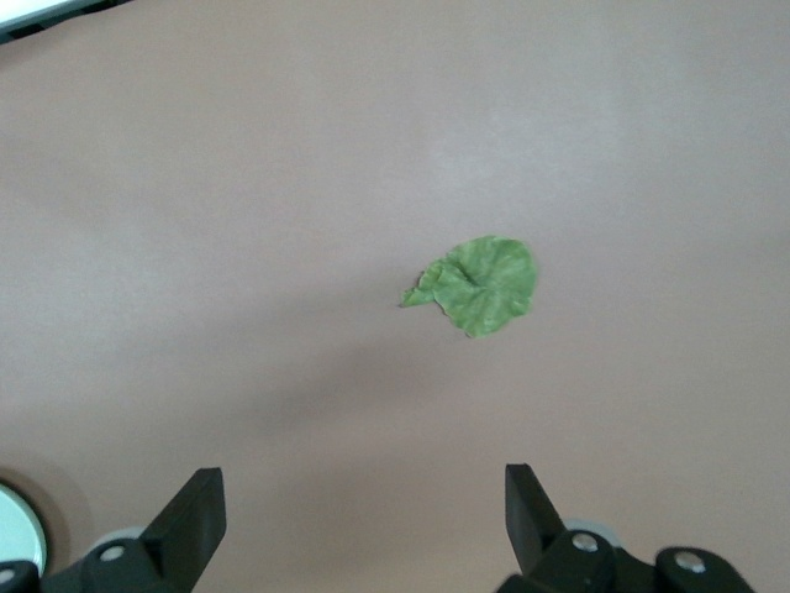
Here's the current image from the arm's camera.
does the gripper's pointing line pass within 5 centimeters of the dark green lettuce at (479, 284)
no
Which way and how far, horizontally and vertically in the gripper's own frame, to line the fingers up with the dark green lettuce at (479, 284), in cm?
10 centimeters to the right, 3 centimeters up
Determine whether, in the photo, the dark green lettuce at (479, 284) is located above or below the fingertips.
above
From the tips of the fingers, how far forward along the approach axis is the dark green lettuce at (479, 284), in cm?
36 centimeters
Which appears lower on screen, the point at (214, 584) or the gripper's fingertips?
the point at (214, 584)
